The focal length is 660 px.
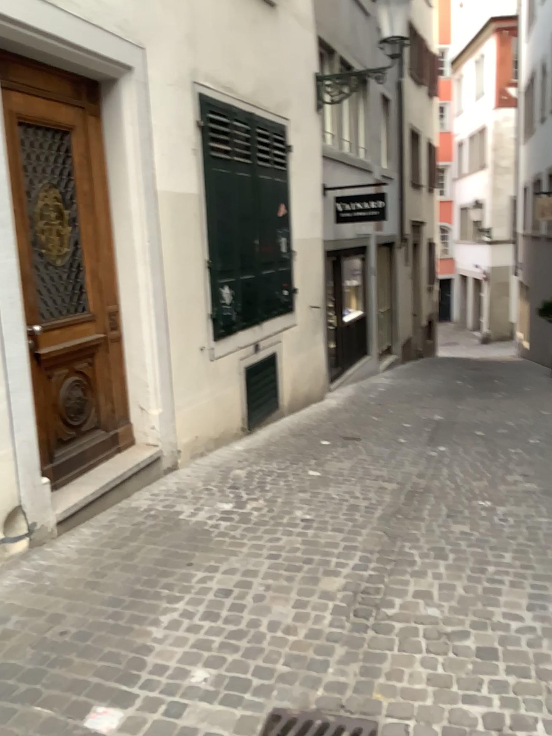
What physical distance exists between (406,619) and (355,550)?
29.8 inches

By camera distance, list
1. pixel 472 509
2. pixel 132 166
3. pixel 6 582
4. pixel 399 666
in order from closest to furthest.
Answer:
pixel 399 666 < pixel 6 582 < pixel 472 509 < pixel 132 166

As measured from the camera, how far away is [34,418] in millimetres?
3926

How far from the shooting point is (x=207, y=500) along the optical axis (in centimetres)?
440

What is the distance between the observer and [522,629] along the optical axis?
2679mm

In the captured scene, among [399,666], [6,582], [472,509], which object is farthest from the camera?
[472,509]

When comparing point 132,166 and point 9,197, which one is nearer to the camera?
point 9,197

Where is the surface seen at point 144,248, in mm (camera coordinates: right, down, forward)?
(-931, -848, 4711)

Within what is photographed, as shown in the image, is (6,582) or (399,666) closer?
(399,666)

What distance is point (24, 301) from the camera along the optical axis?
3753 millimetres

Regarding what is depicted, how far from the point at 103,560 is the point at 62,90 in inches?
112

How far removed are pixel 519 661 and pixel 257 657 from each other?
3.24 feet

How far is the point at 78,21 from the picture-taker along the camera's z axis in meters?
3.86

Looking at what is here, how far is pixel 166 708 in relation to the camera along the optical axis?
2340 millimetres

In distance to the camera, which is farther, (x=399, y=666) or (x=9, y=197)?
(x=9, y=197)

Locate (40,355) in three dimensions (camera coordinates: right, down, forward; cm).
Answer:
(-141, -8, 399)

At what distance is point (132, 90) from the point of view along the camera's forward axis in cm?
454

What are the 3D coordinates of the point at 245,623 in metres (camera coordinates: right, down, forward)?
(-0.13, 1.09, 2.85)

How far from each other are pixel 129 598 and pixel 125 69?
333 cm

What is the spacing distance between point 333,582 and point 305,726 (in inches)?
38.6

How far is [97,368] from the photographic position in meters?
4.59

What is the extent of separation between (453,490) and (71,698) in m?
2.87

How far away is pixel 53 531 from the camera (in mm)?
3759
